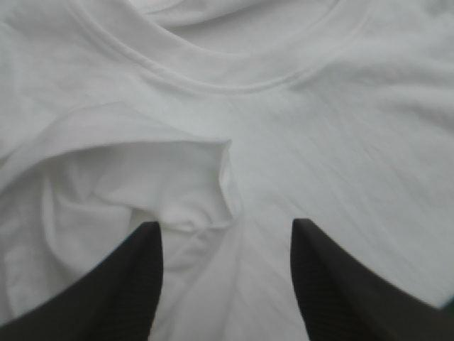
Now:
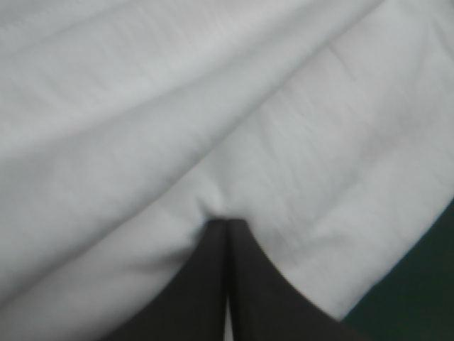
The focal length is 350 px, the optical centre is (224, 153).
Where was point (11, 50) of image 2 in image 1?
out of view
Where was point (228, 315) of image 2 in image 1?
on the gripper
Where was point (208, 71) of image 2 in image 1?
out of view
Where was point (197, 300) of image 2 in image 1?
on the gripper
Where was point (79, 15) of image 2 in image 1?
out of view
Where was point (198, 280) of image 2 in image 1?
on the gripper
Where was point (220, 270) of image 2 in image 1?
on the gripper
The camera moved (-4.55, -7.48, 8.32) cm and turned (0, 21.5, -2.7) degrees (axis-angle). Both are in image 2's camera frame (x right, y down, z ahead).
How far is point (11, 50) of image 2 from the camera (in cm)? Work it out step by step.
Same point in image 1: out of view, so can't triangulate
Estimated depth ≈ 9.9 cm
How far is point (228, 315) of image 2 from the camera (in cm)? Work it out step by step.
Same point in image 1: it moves with the camera, so can't triangulate
Estimated depth ≈ 11.2 cm
